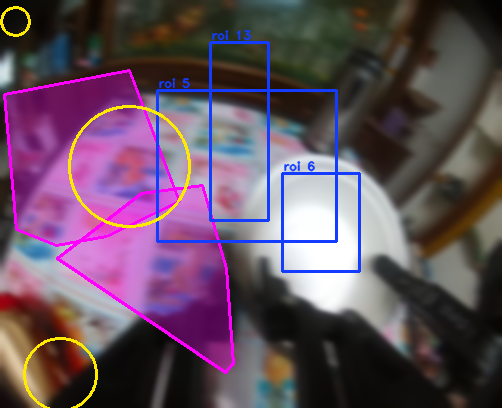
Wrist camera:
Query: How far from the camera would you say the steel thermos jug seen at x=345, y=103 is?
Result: 327 millimetres
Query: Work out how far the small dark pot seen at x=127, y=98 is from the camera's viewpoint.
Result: 356 millimetres
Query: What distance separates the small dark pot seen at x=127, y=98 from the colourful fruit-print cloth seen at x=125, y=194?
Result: 299 millimetres
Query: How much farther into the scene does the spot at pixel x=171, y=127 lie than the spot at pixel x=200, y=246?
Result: 129 millimetres
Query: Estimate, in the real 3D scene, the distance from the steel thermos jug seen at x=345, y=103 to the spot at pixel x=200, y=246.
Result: 394 millimetres
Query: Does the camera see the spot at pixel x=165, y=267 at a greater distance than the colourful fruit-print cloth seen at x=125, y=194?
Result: no
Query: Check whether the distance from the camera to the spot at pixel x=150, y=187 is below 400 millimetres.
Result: yes
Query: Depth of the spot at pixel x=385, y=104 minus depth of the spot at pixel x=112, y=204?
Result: 795 millimetres
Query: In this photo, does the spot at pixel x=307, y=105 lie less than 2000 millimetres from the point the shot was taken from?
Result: yes
